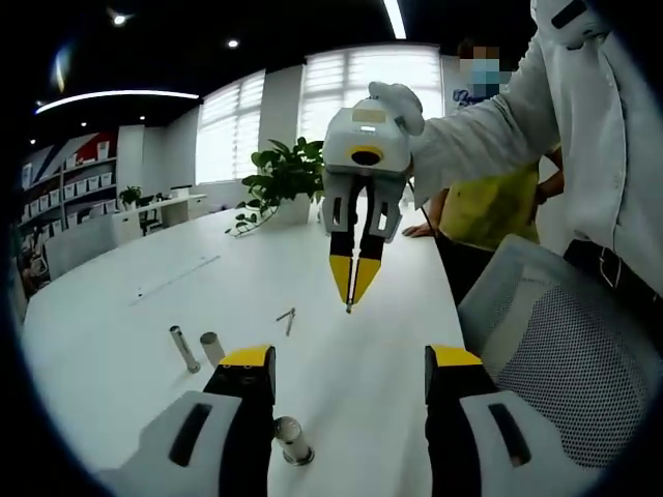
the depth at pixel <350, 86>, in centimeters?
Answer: 206.3 cm
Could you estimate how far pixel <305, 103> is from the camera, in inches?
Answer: 89.7 in
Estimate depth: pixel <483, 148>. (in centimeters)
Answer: 24.3 cm
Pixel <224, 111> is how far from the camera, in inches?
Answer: 105.9 in
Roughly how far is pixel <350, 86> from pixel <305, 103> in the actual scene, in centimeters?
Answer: 62.1 cm
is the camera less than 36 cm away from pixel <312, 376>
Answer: yes
